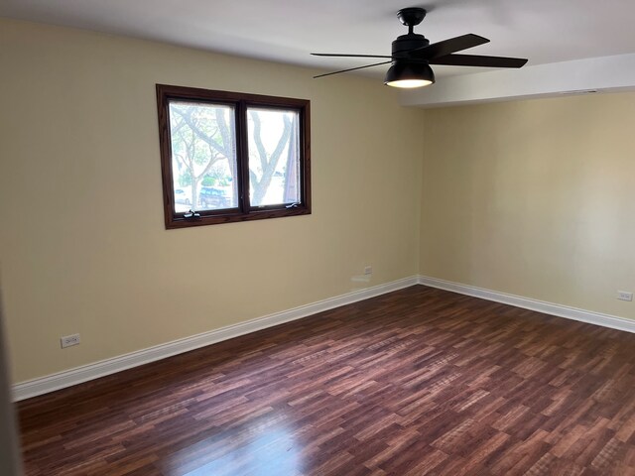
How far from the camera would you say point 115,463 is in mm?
2490

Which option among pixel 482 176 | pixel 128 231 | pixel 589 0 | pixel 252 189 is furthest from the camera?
pixel 482 176

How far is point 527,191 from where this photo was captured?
4922mm

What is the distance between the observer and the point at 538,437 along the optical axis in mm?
2680

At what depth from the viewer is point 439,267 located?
5.89 m

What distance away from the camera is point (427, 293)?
569 centimetres

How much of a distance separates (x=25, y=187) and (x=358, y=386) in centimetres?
271

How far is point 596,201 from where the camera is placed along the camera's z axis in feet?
14.5

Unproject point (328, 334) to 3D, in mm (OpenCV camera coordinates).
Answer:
(110, 934, 4316)

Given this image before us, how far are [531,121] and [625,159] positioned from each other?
0.99 m

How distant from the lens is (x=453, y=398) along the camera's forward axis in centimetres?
314

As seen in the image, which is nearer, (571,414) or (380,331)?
(571,414)

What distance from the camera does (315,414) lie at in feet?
9.70

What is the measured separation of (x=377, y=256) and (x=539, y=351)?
2.15m

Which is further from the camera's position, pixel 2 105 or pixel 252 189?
pixel 252 189

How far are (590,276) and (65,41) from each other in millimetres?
5054

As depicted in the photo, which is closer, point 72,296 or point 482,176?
point 72,296

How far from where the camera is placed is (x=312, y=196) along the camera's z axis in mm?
4691

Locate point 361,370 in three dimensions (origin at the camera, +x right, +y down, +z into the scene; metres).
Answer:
(0.35, 1.06, 3.58)

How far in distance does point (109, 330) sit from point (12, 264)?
841 mm

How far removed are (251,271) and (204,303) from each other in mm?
547

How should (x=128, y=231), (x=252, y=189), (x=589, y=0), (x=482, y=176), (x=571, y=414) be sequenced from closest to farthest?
1. (x=589, y=0)
2. (x=571, y=414)
3. (x=128, y=231)
4. (x=252, y=189)
5. (x=482, y=176)

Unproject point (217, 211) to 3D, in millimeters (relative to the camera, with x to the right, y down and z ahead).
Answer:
(-902, -238, 4043)
